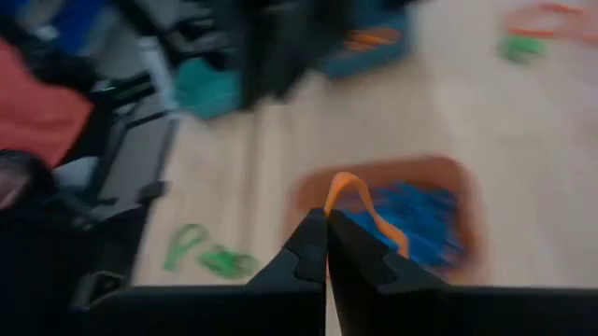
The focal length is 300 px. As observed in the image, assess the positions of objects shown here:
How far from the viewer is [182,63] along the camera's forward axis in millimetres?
578

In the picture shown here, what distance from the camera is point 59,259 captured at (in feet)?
2.271

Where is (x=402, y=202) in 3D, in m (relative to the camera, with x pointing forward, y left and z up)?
(0.270, -0.092, -0.029)

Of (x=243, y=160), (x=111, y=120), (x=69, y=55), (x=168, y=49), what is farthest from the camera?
(x=111, y=120)

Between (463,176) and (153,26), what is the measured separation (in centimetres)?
54.4

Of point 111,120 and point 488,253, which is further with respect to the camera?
point 111,120

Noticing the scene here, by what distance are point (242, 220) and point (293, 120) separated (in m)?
0.156

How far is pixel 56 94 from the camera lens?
1.925m

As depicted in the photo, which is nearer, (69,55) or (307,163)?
(307,163)

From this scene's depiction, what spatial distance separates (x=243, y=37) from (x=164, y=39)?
17.19 inches

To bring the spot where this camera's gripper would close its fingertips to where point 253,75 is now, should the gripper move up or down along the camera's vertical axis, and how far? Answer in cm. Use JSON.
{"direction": "up", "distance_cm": 7.8}

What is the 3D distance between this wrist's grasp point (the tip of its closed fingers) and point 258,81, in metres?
0.117

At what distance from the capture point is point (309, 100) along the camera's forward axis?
1.440 ft

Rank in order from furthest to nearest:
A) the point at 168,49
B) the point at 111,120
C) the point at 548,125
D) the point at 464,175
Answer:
the point at 111,120
the point at 168,49
the point at 548,125
the point at 464,175

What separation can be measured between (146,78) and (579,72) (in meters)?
0.722

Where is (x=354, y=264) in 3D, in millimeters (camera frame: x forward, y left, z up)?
(73, -13, -23)

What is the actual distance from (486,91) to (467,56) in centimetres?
6.1

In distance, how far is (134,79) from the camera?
0.679 meters

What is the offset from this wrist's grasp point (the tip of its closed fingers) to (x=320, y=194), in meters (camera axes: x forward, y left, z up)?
(0.202, -0.011, -0.007)

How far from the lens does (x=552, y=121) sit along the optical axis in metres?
0.285

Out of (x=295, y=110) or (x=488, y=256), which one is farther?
(x=295, y=110)

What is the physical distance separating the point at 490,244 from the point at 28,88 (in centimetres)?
239.2

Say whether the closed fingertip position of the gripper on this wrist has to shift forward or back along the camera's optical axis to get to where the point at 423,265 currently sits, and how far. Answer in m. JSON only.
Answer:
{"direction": "forward", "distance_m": 0.132}

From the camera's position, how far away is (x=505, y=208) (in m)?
0.264

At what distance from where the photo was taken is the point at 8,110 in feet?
5.390

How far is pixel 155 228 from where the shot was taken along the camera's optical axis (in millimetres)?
434

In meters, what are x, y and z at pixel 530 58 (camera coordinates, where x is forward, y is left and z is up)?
(0.329, -0.253, 0.122)
